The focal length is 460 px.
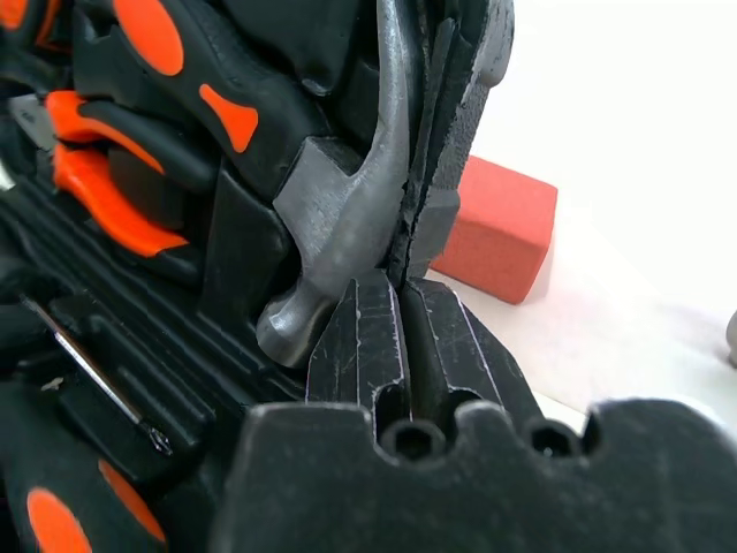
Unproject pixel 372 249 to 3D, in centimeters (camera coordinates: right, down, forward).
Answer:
(0.2, -0.5, 10.7)

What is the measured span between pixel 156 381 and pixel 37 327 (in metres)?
0.052

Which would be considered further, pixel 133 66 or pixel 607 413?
pixel 133 66

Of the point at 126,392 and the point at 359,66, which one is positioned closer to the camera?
the point at 359,66

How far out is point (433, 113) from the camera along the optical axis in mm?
93

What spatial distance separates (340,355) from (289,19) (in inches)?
3.35

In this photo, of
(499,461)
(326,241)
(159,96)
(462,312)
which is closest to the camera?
(499,461)

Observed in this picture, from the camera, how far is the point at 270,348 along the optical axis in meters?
0.134

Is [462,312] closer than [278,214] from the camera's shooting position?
Yes

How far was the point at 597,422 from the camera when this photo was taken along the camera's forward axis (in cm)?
6.0

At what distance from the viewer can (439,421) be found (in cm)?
6.5

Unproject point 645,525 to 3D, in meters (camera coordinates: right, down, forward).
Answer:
(0.029, 0.026, 0.046)

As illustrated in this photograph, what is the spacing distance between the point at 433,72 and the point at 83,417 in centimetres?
13.8

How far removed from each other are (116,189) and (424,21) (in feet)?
0.471

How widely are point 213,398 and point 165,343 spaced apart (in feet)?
0.094

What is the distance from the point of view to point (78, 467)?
12.2 centimetres

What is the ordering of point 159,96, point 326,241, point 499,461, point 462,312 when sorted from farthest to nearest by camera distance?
1. point 159,96
2. point 326,241
3. point 462,312
4. point 499,461

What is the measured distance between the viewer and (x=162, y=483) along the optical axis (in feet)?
0.434

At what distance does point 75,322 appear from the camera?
0.163 metres

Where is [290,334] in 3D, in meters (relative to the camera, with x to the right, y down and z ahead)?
(-0.021, 0.018, 0.128)

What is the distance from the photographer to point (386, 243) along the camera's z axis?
0.108m

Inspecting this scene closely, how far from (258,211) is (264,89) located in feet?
0.105

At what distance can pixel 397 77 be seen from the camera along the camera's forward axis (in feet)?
0.304
